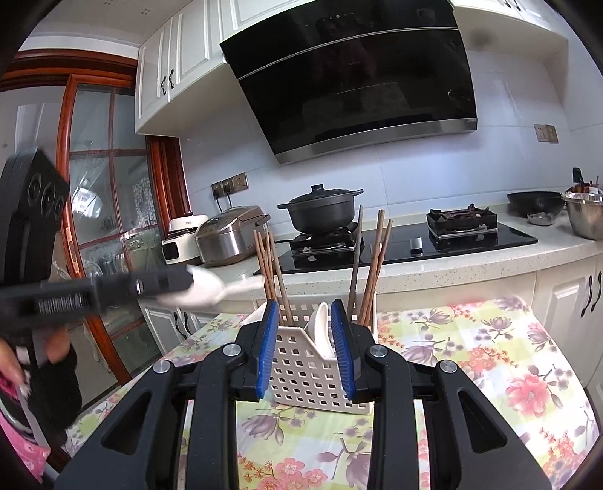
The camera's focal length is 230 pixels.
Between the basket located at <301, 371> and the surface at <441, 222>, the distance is 568 mm.
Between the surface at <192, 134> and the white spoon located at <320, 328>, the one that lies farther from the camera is the surface at <192, 134>.
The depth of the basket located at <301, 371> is 247 mm.
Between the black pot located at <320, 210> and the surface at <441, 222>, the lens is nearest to the surface at <441, 222>.
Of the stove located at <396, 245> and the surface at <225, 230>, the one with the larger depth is the surface at <225, 230>.
